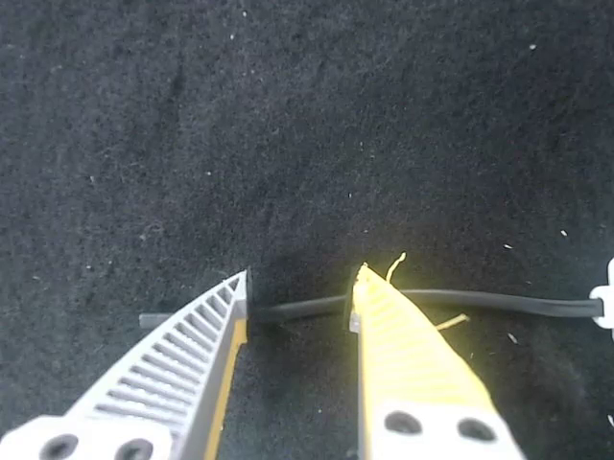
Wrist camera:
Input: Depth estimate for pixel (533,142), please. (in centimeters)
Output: 12.7 cm
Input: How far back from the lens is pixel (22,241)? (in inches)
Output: 5.0 in
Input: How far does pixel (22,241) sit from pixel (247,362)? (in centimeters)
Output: 7.4 cm
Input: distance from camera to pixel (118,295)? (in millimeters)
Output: 127 mm
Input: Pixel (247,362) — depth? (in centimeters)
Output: 12.8 cm
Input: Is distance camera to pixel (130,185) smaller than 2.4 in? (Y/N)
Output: N
